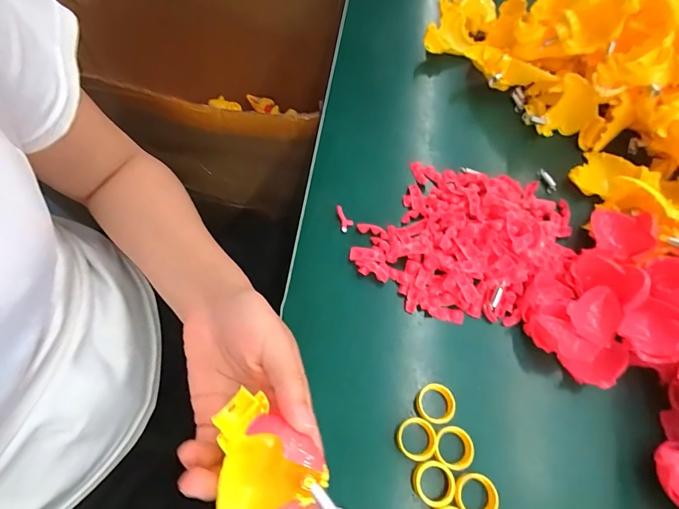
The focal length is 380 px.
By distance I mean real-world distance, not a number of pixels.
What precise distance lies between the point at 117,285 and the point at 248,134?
0.760 feet

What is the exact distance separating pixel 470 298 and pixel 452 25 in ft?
1.11

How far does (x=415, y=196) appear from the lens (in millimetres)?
349

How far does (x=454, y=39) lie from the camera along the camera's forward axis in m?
0.45

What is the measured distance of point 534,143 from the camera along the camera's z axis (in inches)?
16.24

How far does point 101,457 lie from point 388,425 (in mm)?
243

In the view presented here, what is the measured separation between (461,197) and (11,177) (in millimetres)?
324

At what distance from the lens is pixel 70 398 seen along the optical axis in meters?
0.29

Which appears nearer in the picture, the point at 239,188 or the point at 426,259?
the point at 426,259

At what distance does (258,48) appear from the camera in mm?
860

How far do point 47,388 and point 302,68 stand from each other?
758 millimetres

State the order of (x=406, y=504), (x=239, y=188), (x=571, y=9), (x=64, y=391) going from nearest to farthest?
1. (x=406, y=504)
2. (x=64, y=391)
3. (x=571, y=9)
4. (x=239, y=188)

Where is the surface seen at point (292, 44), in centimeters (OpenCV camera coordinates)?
(-9.8, -43.7, 78.5)

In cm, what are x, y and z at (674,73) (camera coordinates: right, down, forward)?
(28.5, -15.4, 32.1)

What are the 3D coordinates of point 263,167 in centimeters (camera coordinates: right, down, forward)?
(-10.4, -11.8, 51.4)

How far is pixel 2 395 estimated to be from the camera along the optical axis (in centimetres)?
23.4

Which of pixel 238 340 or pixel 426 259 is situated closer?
pixel 238 340

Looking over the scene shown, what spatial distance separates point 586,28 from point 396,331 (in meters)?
0.32

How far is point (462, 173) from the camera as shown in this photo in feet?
1.20

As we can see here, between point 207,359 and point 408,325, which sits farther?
point 408,325

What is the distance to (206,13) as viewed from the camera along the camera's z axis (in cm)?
86.3

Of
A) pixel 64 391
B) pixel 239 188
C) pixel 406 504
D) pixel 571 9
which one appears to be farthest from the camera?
pixel 239 188

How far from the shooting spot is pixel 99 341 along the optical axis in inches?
12.58
